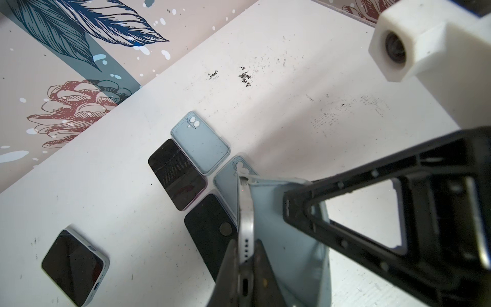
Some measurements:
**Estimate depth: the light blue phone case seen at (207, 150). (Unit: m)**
0.363 m

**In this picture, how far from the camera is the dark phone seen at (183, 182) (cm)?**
34.1 cm

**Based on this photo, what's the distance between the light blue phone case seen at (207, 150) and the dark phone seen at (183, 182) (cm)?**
7.6 cm

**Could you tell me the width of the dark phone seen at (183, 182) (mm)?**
71 mm

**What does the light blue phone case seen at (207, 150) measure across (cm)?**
7.5 cm

